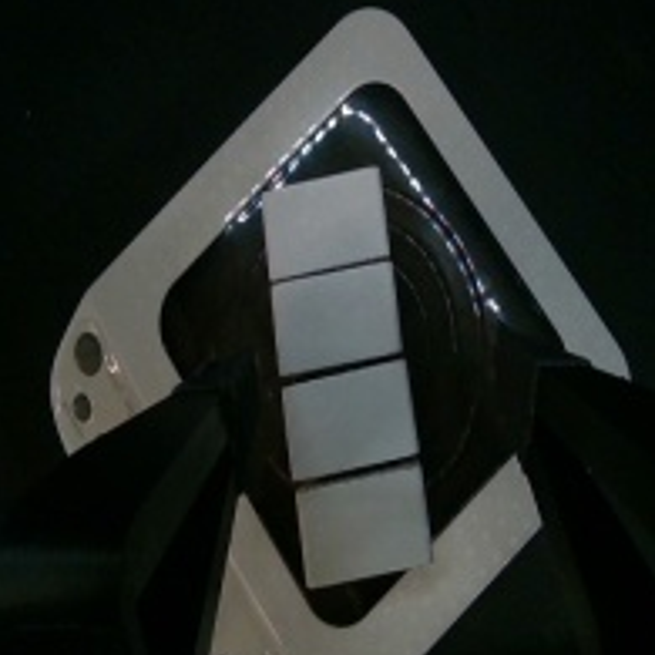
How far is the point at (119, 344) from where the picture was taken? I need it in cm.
19.8 cm
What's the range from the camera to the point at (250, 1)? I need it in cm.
21.8 cm
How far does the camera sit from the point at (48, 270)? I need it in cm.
21.9 cm
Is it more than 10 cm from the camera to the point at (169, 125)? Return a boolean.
true
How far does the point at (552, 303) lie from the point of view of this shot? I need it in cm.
18.5 cm
